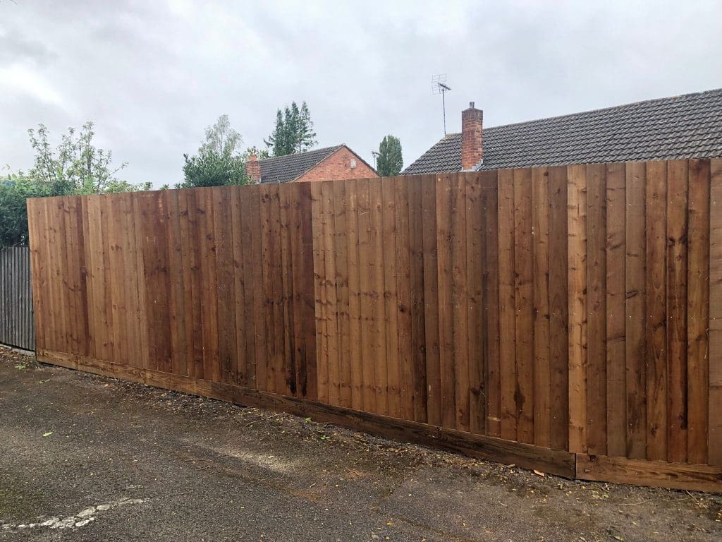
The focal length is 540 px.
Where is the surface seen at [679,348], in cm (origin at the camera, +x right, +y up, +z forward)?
(188, -46, 318)

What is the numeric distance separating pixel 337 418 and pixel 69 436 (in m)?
2.27

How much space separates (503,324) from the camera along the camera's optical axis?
144 inches

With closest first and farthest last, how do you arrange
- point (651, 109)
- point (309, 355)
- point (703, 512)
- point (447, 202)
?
point (703, 512)
point (447, 202)
point (309, 355)
point (651, 109)

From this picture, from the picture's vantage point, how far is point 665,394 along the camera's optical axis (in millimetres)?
3223

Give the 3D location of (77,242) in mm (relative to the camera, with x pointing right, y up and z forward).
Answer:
(-3482, 351, 6605)

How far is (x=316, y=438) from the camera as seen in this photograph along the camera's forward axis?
4.33 meters

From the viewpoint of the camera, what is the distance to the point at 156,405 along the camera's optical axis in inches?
211

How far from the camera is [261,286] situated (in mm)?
4969

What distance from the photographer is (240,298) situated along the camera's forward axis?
512 cm

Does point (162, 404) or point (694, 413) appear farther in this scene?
point (162, 404)

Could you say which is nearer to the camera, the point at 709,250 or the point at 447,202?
the point at 709,250

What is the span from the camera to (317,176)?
30.7 m

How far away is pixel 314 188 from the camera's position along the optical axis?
180 inches

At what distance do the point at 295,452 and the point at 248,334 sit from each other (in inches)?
55.0

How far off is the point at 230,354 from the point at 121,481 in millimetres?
1754

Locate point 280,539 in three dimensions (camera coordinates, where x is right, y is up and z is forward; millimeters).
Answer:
(-425, -1423, 2850)

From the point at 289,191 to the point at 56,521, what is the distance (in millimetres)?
2894

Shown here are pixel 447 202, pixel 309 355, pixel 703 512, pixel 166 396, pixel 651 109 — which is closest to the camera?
pixel 703 512

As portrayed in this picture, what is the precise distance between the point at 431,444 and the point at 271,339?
1.76 m

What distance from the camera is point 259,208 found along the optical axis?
4.91 m

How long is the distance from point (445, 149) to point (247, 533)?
56.9ft

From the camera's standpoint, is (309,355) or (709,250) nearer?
(709,250)
